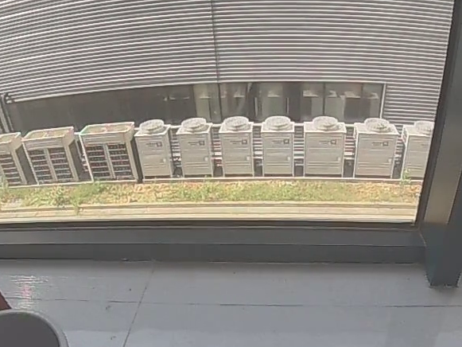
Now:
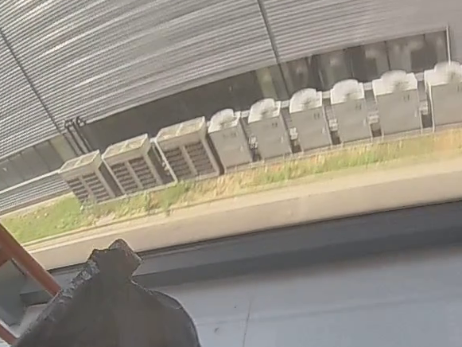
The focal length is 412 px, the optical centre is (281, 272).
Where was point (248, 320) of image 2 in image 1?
[140, 303]
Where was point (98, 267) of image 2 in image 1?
moved
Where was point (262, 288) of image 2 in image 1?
[159, 275]
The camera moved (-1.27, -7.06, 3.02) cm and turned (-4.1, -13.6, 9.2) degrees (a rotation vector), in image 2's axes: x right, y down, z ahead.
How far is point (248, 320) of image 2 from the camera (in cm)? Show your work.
Same point in image 1: (140, 303)
Lens distortion: too large to triangulate
Depth ≈ 89.6 cm
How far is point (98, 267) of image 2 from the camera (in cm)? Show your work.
Same point in image 1: it moved, so can't triangulate
Depth ≈ 37.2 cm
